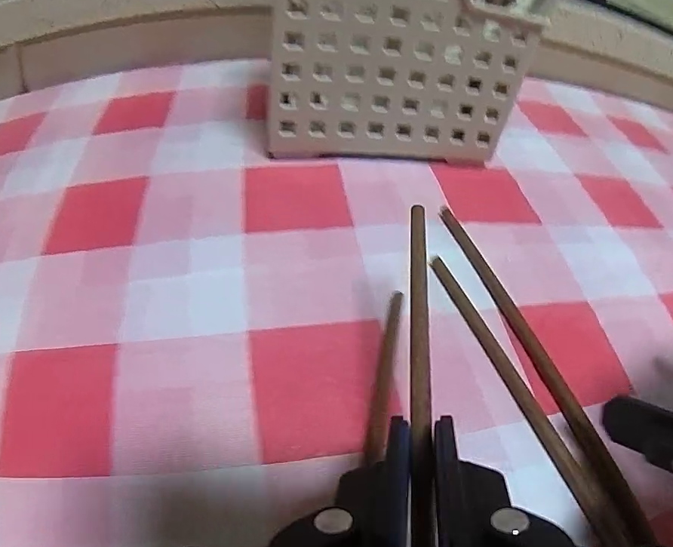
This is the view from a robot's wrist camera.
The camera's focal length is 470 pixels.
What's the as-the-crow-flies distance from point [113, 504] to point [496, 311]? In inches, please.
7.1
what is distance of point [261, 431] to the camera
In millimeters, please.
160
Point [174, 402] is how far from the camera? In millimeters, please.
165
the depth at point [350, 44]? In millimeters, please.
220
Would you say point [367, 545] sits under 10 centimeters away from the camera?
yes
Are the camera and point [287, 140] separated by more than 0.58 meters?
no
